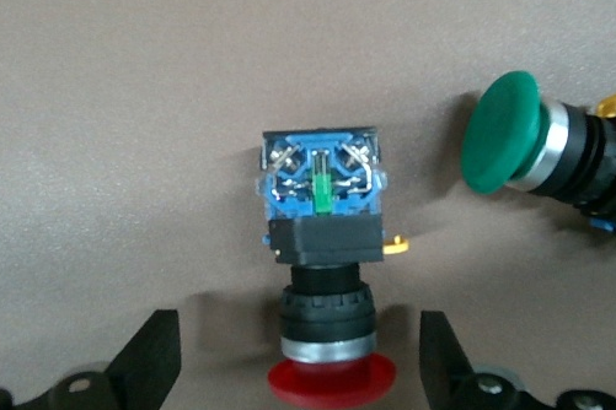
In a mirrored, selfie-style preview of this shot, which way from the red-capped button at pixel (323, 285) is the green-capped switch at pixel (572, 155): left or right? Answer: Left
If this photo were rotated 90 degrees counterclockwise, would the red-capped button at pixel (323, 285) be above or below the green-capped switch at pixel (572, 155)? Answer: Below
